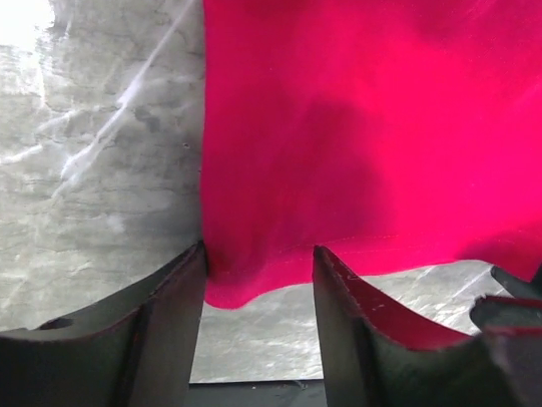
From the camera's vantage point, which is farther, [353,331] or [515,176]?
[515,176]

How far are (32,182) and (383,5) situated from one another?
11.4 centimetres

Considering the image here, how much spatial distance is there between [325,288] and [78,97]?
0.087m

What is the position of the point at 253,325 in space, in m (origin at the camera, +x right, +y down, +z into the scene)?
(-0.008, 0.059, 0.189)

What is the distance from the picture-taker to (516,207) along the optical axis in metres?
0.172

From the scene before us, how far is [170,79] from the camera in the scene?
0.109 m

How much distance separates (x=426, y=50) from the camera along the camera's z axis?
0.119 metres

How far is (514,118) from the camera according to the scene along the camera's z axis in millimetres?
143

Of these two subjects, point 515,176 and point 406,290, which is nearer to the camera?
point 515,176

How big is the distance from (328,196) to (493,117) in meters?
0.066

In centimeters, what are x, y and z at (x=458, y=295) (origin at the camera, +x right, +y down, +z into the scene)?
(10.6, 5.2, 21.9)

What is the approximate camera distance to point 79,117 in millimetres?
110

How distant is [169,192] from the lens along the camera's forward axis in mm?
132

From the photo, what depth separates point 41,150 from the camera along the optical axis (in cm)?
11.3

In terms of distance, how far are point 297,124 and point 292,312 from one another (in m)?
0.103

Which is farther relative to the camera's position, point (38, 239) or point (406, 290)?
point (406, 290)

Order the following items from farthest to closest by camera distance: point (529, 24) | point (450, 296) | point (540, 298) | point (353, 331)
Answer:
point (450, 296) > point (540, 298) > point (529, 24) > point (353, 331)

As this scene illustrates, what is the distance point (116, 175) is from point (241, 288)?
65 mm

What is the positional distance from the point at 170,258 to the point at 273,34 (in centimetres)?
8.9

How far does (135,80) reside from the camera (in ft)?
0.352

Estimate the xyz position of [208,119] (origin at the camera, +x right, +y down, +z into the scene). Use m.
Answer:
(-0.019, -0.025, 0.117)

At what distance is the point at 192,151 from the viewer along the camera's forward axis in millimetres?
125

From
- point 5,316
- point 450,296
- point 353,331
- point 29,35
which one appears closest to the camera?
point 353,331
